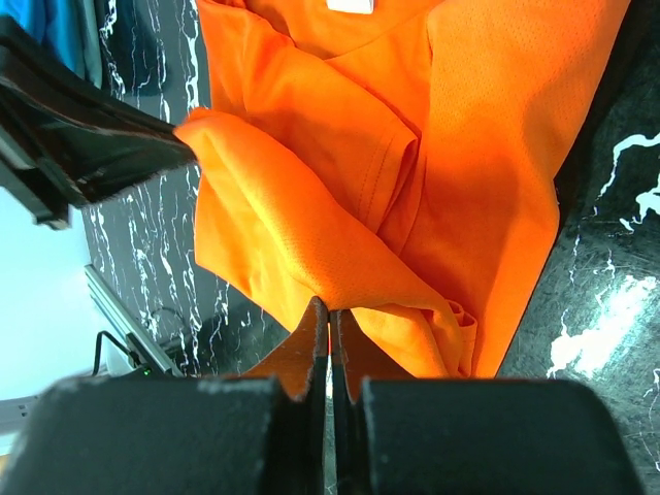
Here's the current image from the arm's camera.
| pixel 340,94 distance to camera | 21.2 centimetres. |
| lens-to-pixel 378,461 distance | 3.0 centimetres. |
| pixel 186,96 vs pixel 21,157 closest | Pixel 21,157. |
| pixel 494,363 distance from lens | 20.1 centimetres. |
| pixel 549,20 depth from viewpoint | 13.1 centimetres. |
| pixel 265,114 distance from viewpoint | 24.2 centimetres. |
